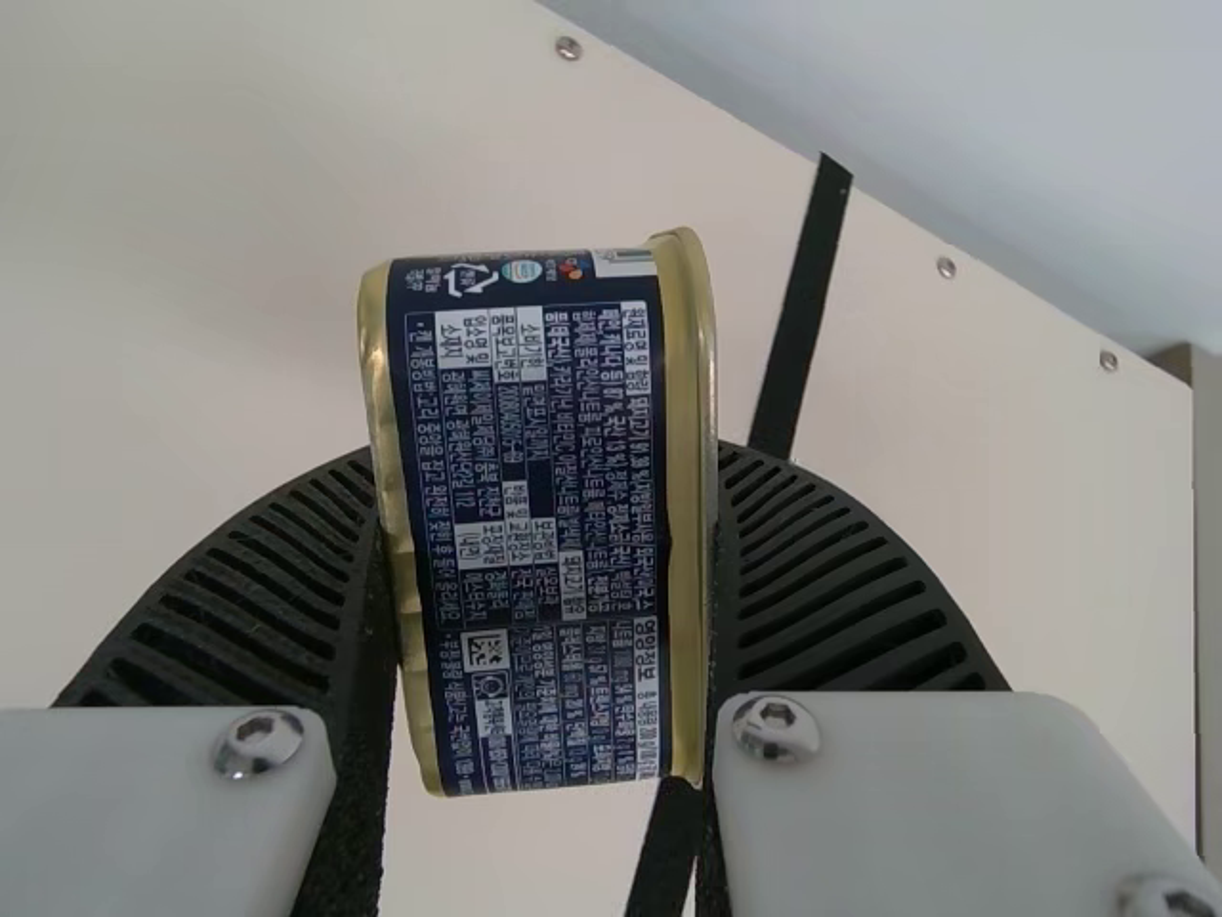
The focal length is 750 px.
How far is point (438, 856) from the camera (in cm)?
28.2
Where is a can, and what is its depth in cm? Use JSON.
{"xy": [541, 386], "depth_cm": 9.6}
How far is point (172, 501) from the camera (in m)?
0.279
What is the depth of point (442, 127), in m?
0.360
